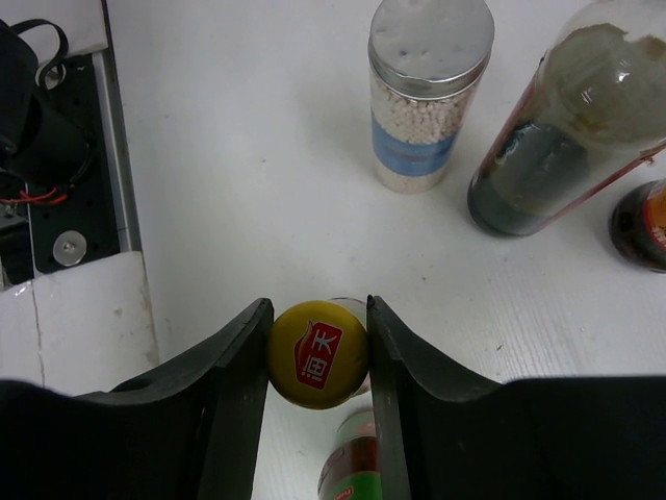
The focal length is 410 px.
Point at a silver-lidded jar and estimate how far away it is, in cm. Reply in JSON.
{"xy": [429, 46], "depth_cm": 18.6}
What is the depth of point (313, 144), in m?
0.342
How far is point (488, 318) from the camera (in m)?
0.301
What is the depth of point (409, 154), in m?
0.256
